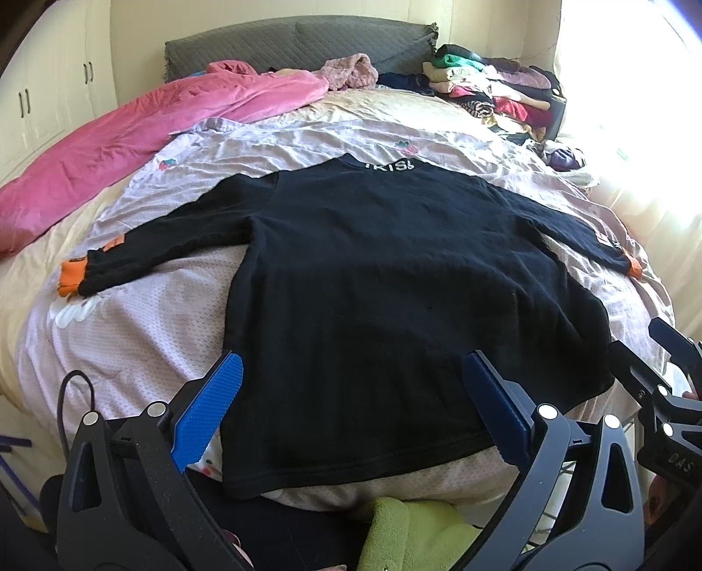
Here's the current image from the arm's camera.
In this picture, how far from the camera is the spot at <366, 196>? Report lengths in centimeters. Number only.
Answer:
37.5
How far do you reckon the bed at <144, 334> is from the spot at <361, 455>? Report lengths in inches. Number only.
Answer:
8.5
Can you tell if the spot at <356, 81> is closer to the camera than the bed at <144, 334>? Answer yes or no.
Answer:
no
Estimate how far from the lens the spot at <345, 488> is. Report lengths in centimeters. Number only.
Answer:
17.7
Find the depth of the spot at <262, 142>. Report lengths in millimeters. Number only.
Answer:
514
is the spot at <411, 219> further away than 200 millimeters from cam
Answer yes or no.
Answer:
yes
